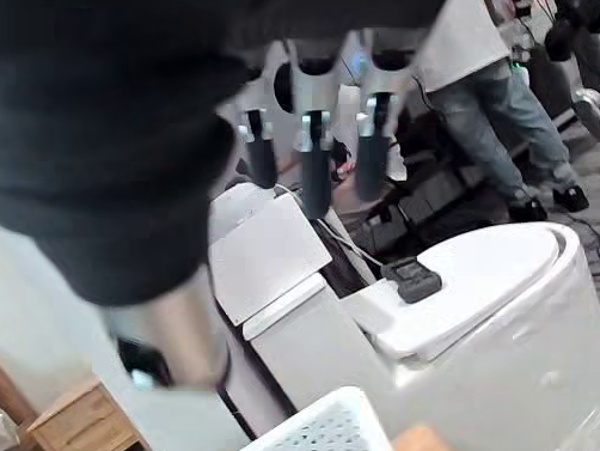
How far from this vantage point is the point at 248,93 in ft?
0.43

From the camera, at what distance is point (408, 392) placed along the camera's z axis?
656 millimetres

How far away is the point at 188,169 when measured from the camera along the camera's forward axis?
0.08 meters

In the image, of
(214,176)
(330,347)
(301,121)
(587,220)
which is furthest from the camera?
(587,220)

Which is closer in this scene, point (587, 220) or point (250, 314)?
point (250, 314)

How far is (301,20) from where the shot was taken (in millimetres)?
72

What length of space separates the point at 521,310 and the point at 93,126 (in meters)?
0.77

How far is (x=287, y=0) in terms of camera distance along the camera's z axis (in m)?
0.07

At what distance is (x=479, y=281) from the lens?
2.454ft

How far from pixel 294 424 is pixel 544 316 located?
545 millimetres

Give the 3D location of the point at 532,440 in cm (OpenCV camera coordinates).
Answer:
(41.6, 38.8, 71.0)

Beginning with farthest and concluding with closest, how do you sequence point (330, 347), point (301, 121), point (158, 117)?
point (330, 347), point (301, 121), point (158, 117)

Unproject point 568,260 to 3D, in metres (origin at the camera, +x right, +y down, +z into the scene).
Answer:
(0.466, 0.062, 0.707)

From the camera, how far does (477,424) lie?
0.68 m

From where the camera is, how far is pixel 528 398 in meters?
0.70

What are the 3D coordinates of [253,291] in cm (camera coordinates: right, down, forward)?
(-8.1, 11.5, 65.1)

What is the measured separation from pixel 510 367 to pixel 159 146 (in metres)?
0.78

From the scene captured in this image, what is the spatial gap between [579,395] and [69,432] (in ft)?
6.32

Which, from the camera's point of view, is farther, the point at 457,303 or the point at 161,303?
the point at 457,303

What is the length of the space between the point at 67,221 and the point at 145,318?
4.0cm

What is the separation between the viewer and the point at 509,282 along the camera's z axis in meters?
0.70

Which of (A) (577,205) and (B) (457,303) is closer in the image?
(B) (457,303)

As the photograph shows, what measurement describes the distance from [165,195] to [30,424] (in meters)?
2.29
